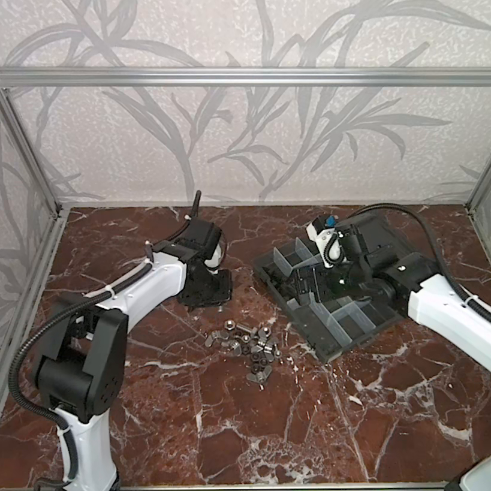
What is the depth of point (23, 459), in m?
0.826
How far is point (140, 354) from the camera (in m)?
0.947
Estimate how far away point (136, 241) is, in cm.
115.9
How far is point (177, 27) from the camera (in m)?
0.907
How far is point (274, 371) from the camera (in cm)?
92.5
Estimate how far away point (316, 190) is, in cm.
125.6
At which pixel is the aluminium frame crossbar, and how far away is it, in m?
(490, 77), 0.965 m
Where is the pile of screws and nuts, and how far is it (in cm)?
(255, 343), 96.1 cm
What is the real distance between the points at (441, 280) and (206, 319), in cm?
56.7
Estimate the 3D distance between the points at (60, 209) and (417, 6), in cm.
102.2
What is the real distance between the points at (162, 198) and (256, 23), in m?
0.551
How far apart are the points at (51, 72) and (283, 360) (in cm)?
79.8
